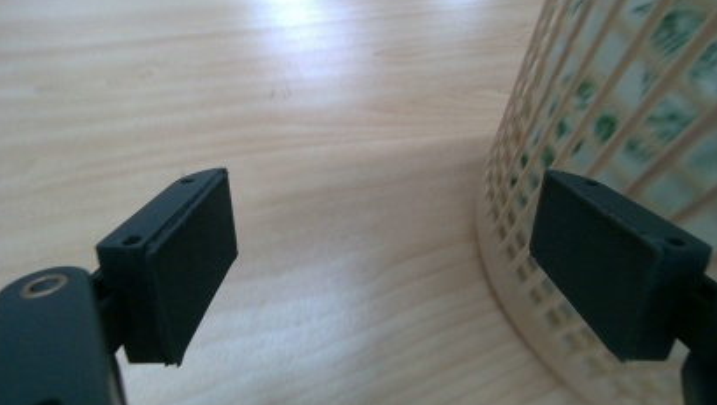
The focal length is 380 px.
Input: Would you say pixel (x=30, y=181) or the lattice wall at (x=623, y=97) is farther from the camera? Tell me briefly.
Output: Farther: pixel (x=30, y=181)
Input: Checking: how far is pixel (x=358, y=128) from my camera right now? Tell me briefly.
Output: 0.241 m from the camera.
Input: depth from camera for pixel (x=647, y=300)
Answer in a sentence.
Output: I'd estimate 0.066 m.
